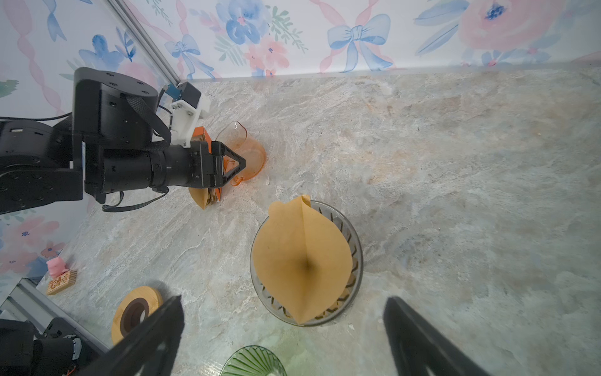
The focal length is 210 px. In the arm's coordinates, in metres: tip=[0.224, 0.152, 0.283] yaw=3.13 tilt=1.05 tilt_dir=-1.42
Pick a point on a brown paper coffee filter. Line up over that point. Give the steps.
Brown paper coffee filter: pixel (302, 257)
Going straight down, the gripper lands at: (316, 318)
Error right in the image ≈ -0.020 m
Error up in the image ≈ 0.063 m
Image right, in the arm's axes = (cos(yaw), sin(yaw)) = (cos(3.13), sin(3.13)) = (-1.000, 0.012)
Image up, in the arm's axes = (-sin(yaw), cos(yaw)) = (-0.012, -1.000)
Move = error right × image right + error up × image up = -0.020 × (-1.000, 0.012) + 0.063 × (-0.012, -1.000) = (0.019, -0.063) m
Goal = tip + move = (0.224, 0.152) + (0.019, -0.063) = (0.243, 0.089) m
Distance to move = √(0.019² + (-0.063)²) = 0.066 m
Lined up before moving (within 0.02 m)? 0.066 ≥ 0.02, so no
